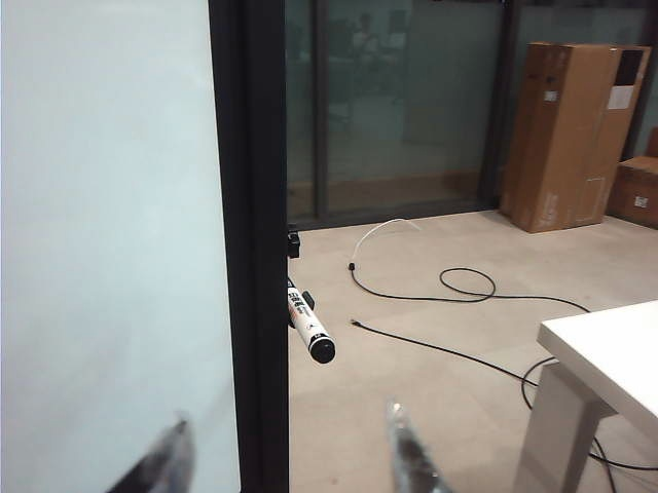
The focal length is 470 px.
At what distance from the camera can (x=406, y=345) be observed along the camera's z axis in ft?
5.70

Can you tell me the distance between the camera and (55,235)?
0.26 metres

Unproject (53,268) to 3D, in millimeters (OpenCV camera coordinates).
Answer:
(-157, 13, 263)

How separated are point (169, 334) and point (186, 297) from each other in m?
0.03

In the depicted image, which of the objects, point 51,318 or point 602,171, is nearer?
point 51,318

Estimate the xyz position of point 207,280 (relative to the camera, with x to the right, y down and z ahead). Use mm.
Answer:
(-82, 23, 299)

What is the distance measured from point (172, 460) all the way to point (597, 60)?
271.9 centimetres

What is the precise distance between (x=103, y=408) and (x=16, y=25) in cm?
22.8

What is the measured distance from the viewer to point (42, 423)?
0.30m

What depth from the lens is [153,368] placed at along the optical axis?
0.31 meters

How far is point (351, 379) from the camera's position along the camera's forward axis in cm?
155.1

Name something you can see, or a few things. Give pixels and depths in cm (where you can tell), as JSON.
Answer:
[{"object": "pen", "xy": [309, 324], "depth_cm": 29.6}, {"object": "whiteboard", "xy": [103, 204], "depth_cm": 25.9}, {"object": "glass wall", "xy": [401, 103]}]

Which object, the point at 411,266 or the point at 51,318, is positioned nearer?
the point at 51,318

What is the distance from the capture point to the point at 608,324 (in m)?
0.50

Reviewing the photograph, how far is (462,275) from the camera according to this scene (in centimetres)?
224.8

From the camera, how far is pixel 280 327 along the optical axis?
31.7cm

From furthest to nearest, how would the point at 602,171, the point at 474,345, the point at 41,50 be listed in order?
the point at 602,171 > the point at 474,345 > the point at 41,50

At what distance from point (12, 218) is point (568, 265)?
2516 mm
